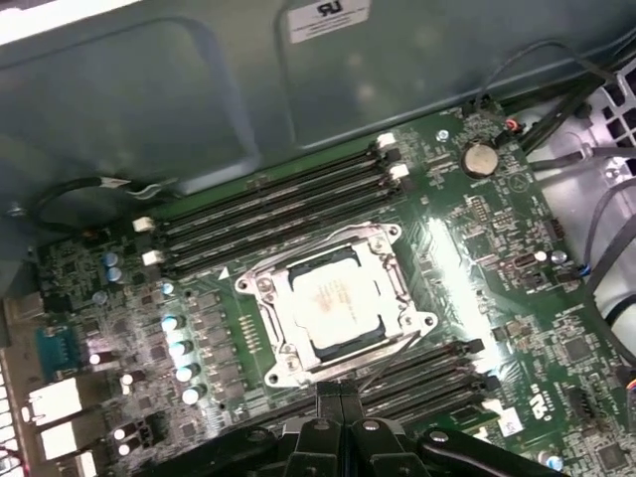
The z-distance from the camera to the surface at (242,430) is 10.9cm.
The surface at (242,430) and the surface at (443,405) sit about 14.3cm from each other.
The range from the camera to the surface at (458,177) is 24.2cm.
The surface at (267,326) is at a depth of 22.3cm.
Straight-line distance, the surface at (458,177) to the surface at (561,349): 11.6cm.
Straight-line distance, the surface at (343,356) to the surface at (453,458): 12.0cm.
